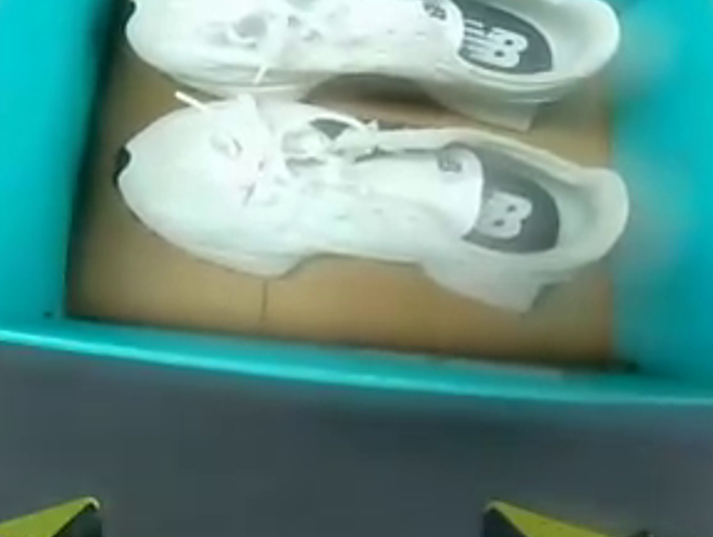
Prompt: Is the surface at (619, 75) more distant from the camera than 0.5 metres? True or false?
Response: false

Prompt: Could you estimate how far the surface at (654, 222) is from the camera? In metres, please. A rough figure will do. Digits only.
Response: 0.32

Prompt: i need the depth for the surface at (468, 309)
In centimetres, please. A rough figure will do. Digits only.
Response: 35

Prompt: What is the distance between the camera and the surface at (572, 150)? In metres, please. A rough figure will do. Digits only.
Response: 0.37

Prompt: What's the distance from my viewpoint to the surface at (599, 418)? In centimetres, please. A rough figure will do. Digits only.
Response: 36

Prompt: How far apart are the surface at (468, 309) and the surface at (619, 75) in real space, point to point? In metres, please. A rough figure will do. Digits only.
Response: 0.22

